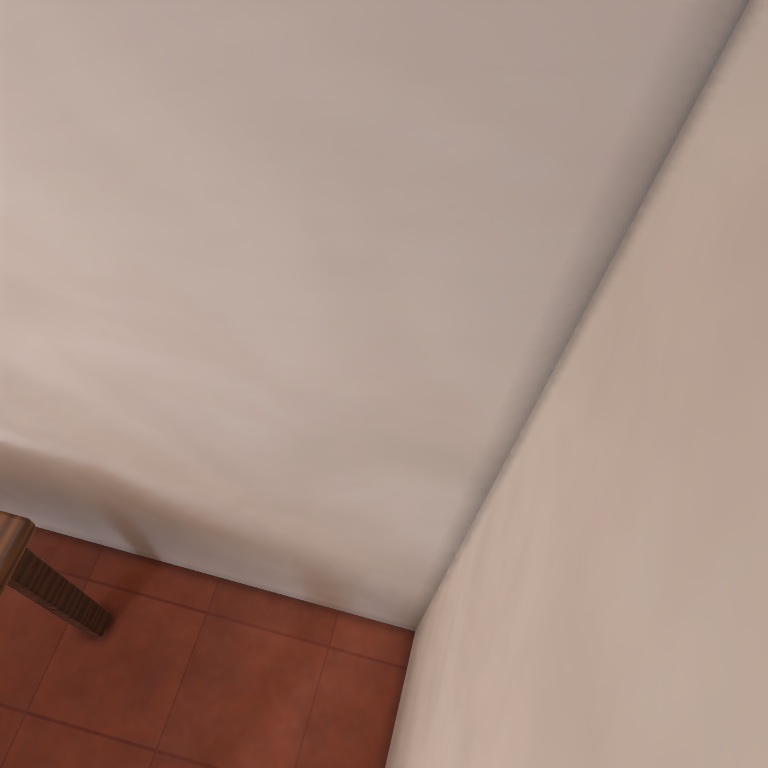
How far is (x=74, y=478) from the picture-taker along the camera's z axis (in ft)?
5.47

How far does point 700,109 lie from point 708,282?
16.8cm

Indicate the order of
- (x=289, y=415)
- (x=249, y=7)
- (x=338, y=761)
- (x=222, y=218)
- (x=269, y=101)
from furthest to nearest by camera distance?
(x=338, y=761) → (x=289, y=415) → (x=222, y=218) → (x=269, y=101) → (x=249, y=7)

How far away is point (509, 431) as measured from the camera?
956 millimetres

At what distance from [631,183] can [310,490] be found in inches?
36.16

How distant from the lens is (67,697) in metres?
2.00

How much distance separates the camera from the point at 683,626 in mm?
303

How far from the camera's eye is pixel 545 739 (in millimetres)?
467

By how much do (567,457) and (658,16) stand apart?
0.34 metres

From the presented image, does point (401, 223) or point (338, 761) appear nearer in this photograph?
point (401, 223)

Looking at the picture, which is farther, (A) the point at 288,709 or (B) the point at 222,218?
(A) the point at 288,709

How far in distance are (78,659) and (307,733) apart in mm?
694

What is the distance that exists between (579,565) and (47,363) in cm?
95.4

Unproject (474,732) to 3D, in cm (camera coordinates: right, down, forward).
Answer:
(9.3, 35.8, 73.2)

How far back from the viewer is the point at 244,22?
529 mm

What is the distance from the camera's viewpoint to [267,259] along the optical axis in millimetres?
767

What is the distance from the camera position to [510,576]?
2.467ft

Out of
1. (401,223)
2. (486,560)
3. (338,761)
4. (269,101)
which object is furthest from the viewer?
(338,761)

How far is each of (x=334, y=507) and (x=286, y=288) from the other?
2.232 ft

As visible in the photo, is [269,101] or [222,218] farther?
[222,218]

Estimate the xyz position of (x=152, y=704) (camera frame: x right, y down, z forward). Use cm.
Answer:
(-65.2, 90.3, 200.9)

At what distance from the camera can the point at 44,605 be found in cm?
176.0

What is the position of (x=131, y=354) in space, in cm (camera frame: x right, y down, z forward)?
(-36.9, -4.3, 104.3)
